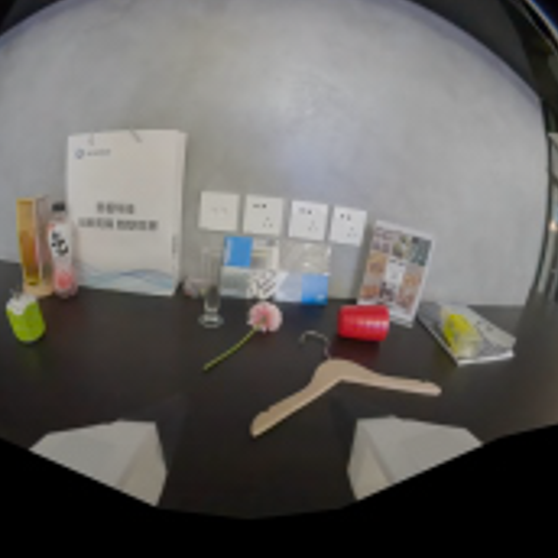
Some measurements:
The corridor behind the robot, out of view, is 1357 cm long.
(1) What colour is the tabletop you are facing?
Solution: Very dark brown or black.
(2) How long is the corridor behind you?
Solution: The corridor behind me is 1357 cm long.
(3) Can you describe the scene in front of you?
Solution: I see a dark table against a grey wall with a row of white socket plates. On the table are a wooden hanger, a pink flower, a red cup, a clear glass, a bottle, a large white paper bag and several other small items. Two pale gripper parts show at the bottom of the view.
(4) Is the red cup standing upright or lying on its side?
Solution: The red cup is lying on its side.
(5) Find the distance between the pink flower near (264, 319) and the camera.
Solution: 52.0 centimetres
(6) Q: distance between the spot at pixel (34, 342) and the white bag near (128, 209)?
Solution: 32.2 centimetres
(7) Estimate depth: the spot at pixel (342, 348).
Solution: 49.3 centimetres
